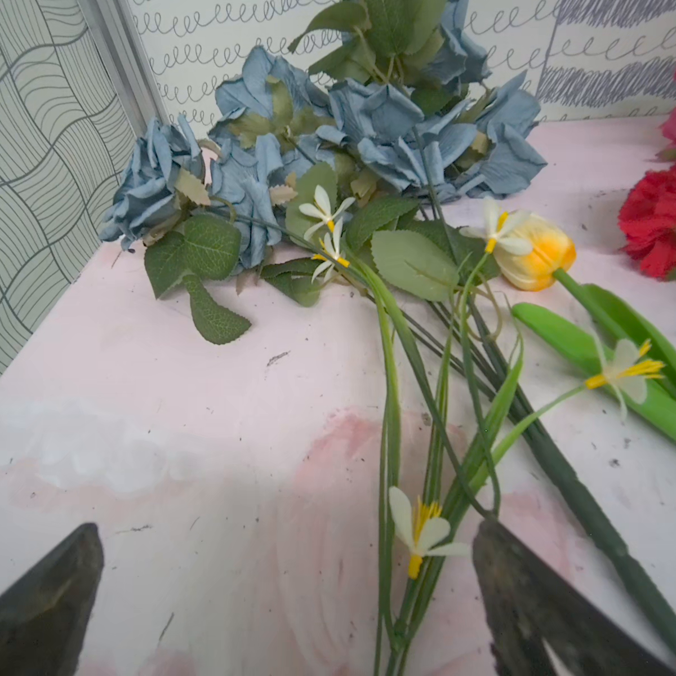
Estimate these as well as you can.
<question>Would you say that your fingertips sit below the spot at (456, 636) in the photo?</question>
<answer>No.</answer>
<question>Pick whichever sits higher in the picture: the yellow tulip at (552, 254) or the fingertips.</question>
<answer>The yellow tulip at (552, 254) is higher in the picture.</answer>
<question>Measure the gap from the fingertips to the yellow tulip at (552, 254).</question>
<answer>Measured from the fingertips, the yellow tulip at (552, 254) is 18.4 cm away.</answer>
